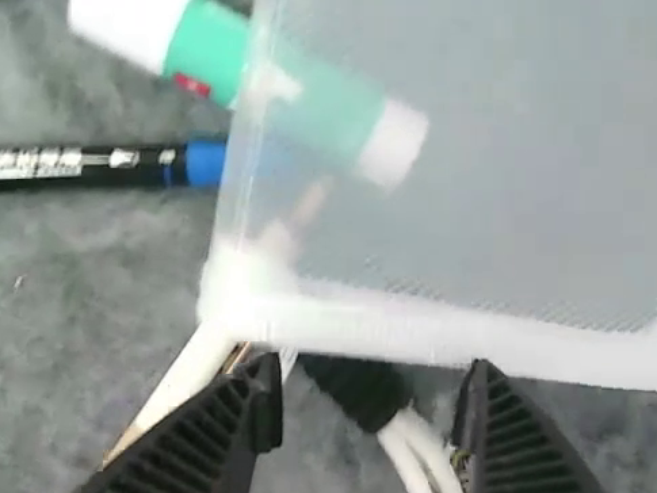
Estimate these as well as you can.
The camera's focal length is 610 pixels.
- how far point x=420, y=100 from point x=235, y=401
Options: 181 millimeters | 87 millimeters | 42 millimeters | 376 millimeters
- 87 millimeters
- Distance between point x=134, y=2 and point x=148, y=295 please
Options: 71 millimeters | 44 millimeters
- 71 millimeters
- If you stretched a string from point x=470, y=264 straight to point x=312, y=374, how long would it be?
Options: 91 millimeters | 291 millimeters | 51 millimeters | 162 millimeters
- 51 millimeters
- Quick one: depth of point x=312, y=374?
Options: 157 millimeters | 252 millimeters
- 157 millimeters
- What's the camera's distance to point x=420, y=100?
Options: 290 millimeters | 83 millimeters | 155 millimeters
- 155 millimeters
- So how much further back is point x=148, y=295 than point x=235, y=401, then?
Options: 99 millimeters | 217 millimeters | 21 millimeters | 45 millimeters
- 45 millimeters
